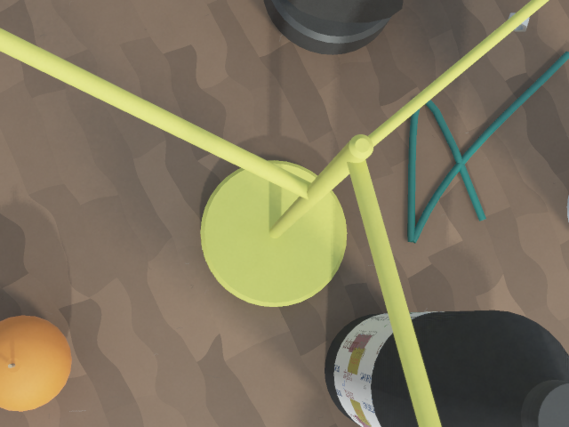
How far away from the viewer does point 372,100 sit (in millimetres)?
637

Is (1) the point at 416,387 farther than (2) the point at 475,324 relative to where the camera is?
No

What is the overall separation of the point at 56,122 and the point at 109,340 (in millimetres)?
172

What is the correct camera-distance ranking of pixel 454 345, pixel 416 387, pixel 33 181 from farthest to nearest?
pixel 33 181 > pixel 454 345 > pixel 416 387

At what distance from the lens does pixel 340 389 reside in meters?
0.542

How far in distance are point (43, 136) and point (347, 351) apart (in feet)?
0.928

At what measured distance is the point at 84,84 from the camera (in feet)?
1.145

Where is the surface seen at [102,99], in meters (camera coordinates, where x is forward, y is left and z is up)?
(0.356, 0.083, 0.052)

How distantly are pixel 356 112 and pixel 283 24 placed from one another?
0.092 meters

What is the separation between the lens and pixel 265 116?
2.049ft

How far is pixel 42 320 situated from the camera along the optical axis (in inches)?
21.54

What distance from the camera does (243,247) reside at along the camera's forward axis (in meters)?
0.594

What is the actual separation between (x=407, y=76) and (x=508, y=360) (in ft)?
1.144

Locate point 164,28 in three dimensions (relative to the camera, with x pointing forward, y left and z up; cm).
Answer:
(62.4, 9.6, 14.8)

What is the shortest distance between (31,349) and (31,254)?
0.297ft

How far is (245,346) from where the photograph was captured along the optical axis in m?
0.598

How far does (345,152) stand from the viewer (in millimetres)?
309

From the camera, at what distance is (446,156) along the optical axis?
639 millimetres

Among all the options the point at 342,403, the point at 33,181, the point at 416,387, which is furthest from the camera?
the point at 33,181

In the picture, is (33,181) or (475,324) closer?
(475,324)

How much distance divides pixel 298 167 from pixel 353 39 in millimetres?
108

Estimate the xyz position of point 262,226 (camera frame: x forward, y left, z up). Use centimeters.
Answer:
(59.8, 1.7, -1.0)

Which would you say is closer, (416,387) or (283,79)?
(416,387)
